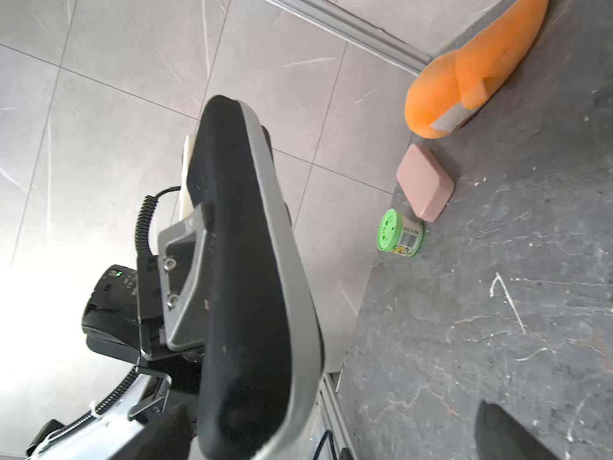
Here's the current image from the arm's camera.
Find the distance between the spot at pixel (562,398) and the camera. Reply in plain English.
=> It's about 8.7 in away.
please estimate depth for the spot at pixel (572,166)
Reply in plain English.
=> Depth: 10.5 in.
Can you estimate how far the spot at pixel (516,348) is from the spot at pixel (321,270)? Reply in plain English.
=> I get 19.2 in.
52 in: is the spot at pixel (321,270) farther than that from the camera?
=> no
